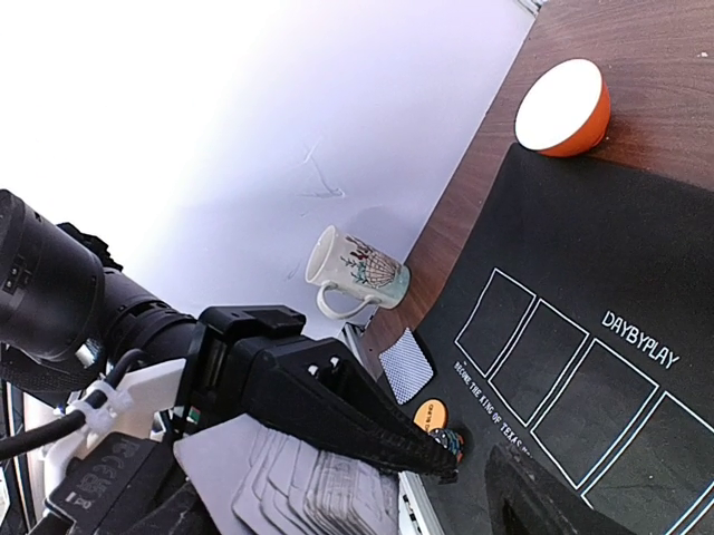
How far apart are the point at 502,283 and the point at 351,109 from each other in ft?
1.24

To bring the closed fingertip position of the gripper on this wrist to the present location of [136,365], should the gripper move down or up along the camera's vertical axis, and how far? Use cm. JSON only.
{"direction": "up", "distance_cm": 2.0}

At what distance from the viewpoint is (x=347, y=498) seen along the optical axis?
90 mm

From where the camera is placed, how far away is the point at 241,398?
0.379ft

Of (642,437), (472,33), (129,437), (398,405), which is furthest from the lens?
(472,33)

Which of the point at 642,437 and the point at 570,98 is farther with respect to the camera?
the point at 570,98

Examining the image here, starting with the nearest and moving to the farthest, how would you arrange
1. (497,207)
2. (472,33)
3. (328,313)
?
(497,207), (328,313), (472,33)

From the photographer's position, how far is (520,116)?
37.6 centimetres

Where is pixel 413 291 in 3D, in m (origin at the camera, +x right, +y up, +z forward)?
(0.075, -0.039, 0.555)

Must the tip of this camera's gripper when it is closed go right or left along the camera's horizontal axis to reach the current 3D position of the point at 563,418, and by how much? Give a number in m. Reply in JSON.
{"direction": "right", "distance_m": 0.157}

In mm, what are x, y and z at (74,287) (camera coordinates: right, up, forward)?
(-114, -9, 120)

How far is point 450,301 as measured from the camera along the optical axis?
1.486 feet

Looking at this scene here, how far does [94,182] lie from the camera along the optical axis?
20.80 inches

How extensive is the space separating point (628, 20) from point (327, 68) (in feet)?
1.47

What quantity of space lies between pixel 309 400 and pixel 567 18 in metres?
0.62

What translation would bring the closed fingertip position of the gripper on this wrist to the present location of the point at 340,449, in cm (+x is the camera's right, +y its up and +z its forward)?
(-0.9, -0.5, 2.1)

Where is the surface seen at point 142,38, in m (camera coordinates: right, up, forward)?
(-0.351, 0.362, 0.458)

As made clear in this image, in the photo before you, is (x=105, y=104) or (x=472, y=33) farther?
(x=472, y=33)

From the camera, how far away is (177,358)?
0.14m

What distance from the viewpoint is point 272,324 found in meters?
0.14

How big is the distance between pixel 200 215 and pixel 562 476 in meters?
0.61

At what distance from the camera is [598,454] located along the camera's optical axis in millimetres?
212

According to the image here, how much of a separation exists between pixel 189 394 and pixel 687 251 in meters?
0.31

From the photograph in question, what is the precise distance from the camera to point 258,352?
0.12 m

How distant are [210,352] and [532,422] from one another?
0.881 ft

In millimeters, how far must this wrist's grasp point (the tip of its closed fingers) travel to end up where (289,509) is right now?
24
